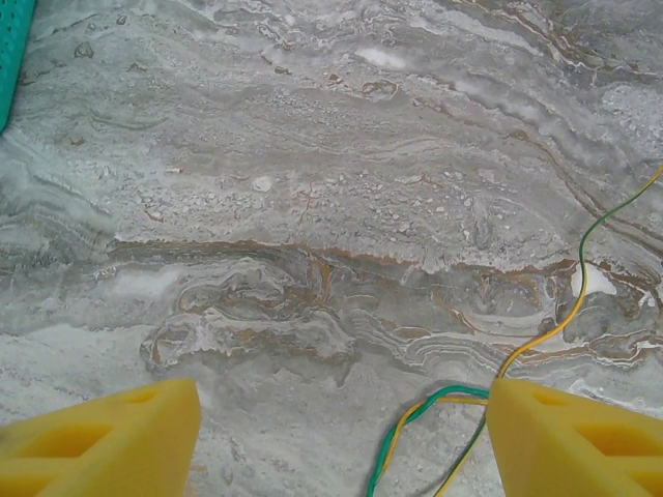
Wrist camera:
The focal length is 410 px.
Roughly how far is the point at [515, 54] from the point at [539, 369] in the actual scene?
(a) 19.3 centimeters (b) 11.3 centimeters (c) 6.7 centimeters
a
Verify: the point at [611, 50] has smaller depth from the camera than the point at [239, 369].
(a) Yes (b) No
b
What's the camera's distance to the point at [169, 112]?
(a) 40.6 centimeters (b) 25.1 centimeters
b
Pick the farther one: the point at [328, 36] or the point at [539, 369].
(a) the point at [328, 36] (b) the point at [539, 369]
a
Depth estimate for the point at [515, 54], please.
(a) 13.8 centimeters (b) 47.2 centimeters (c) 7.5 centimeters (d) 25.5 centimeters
d
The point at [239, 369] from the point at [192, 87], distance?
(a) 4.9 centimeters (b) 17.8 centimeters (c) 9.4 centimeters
b
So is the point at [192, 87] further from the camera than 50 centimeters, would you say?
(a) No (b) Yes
a
